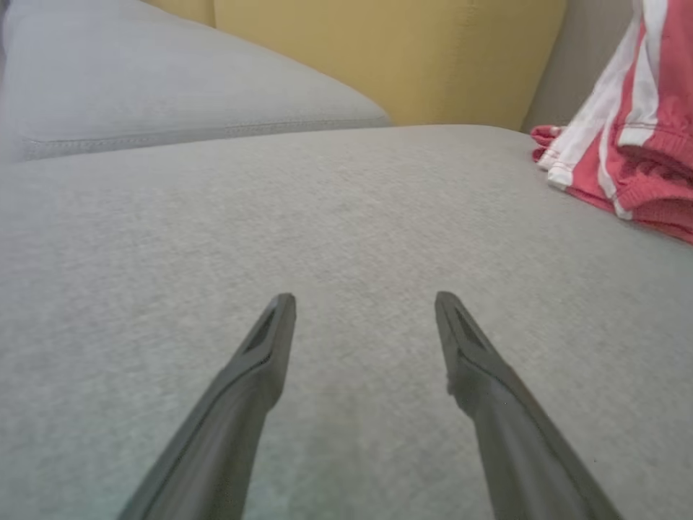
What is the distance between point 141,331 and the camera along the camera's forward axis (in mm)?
123

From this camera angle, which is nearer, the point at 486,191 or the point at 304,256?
the point at 304,256

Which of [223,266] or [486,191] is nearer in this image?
[223,266]

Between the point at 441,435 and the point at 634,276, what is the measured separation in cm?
18.1

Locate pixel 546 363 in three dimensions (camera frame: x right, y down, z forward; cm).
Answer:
(8.2, 4.2, 13.8)

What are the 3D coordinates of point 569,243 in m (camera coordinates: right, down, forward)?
(0.144, -0.011, 0.219)

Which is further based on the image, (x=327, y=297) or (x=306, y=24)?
(x=306, y=24)

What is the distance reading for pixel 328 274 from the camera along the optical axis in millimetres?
158

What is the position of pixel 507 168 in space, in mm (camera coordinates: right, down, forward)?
(149, -84, 322)

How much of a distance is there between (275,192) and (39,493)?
0.168 metres

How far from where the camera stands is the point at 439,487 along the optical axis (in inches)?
3.80

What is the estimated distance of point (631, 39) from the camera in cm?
27.5

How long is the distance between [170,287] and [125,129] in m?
0.356

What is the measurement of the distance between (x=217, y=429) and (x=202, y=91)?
0.528 m

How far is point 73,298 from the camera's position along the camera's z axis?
0.130m

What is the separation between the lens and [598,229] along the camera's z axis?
0.809 ft

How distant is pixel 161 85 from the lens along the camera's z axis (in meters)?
0.476

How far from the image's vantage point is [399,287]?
159 mm

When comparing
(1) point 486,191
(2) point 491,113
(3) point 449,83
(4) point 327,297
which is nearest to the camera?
(4) point 327,297

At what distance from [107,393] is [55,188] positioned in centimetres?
15.4

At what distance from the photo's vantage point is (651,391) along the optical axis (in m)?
0.137

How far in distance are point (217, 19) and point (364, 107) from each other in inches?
39.38

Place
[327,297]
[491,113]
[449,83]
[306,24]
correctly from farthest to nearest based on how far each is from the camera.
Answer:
[306,24] → [491,113] → [449,83] → [327,297]
